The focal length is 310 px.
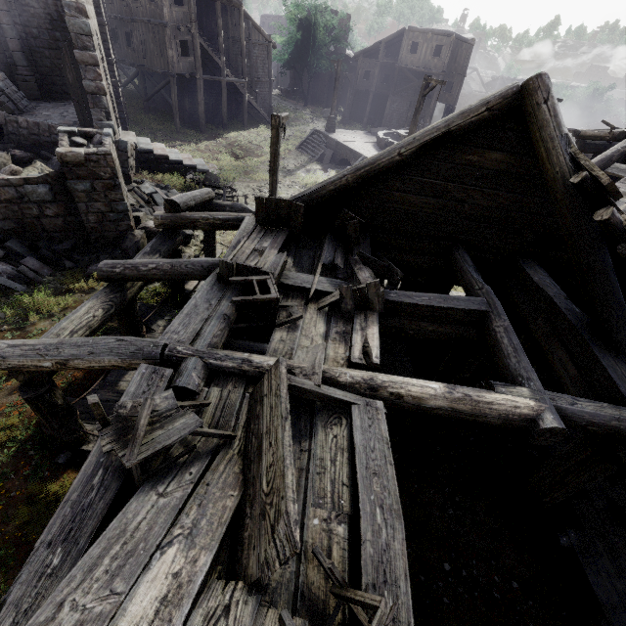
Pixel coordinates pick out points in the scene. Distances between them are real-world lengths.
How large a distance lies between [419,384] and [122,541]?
323 centimetres

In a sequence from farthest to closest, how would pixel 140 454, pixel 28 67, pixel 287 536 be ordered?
pixel 28 67 → pixel 140 454 → pixel 287 536

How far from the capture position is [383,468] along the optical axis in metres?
3.08

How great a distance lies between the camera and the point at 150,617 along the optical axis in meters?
1.78

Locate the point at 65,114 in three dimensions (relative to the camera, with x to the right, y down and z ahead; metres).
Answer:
(-14.54, -11.62, 18.36)

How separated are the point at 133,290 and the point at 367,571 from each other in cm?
611

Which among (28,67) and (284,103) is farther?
(284,103)

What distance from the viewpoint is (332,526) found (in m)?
2.75

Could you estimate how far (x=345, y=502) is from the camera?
9.53 ft

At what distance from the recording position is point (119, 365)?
3.88 metres

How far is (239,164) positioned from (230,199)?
678 centimetres

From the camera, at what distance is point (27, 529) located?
4.96 metres

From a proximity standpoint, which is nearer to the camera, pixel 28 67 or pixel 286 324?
pixel 286 324

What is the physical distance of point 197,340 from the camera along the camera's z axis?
13.1ft

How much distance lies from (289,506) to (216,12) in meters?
33.7

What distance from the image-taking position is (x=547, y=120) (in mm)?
5113

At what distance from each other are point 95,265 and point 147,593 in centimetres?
1029

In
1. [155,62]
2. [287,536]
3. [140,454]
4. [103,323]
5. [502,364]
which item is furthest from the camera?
[155,62]

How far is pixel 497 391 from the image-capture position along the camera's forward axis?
157 inches

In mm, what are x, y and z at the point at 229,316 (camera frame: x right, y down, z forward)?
(-1204, 49, 4508)

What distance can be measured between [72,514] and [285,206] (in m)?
5.58

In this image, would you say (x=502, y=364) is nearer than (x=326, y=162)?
Yes

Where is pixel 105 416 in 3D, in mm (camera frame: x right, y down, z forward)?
(-1661, 825, 2502)
